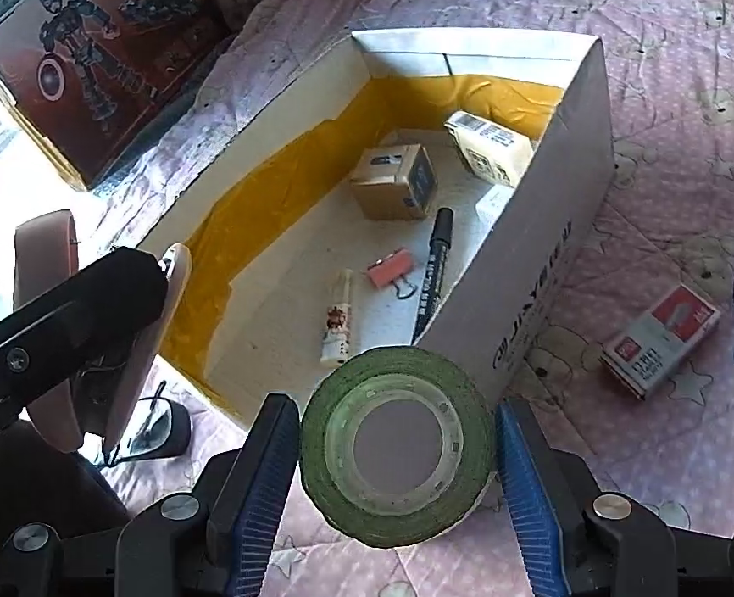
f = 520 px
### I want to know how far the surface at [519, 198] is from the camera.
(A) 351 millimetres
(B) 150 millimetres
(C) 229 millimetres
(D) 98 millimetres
(C) 229 millimetres

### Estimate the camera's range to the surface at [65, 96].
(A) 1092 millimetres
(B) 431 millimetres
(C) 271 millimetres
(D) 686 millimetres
(D) 686 millimetres

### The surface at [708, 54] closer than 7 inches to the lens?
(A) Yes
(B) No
(B) No

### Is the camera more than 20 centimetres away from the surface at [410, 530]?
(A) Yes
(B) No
(B) No

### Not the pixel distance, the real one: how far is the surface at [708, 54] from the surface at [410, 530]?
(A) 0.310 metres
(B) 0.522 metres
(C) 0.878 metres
(B) 0.522 metres

